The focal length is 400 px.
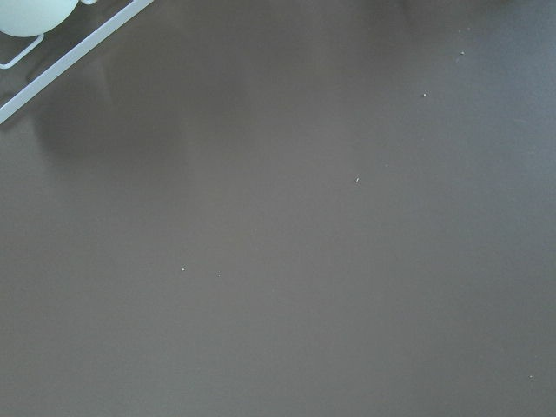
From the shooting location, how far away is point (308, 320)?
333mm

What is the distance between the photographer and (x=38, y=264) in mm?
336

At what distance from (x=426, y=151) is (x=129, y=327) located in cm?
28.7

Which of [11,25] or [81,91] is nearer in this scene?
[11,25]

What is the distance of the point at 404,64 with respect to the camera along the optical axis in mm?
340

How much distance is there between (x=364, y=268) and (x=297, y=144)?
0.12 m

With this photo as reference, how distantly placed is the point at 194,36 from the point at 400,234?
0.789 feet

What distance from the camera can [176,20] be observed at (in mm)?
344

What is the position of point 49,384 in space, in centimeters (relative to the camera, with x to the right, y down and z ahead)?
(-18.9, 14.3, 33.2)

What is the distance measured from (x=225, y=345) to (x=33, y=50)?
297 mm

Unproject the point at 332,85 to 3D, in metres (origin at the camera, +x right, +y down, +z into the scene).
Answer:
(0.045, -0.105, 0.340)

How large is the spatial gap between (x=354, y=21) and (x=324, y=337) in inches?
10.48

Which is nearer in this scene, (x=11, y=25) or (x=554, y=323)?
(x=11, y=25)

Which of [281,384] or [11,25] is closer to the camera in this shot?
[11,25]

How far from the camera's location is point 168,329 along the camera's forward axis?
333 mm

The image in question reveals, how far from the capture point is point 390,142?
33.8 cm

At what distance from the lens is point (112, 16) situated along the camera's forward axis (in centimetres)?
34.3

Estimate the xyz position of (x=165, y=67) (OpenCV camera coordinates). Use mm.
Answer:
(-96, -122, 342)

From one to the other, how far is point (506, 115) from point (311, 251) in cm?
19.9

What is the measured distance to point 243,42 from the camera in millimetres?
342

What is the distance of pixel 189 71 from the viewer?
0.34 meters
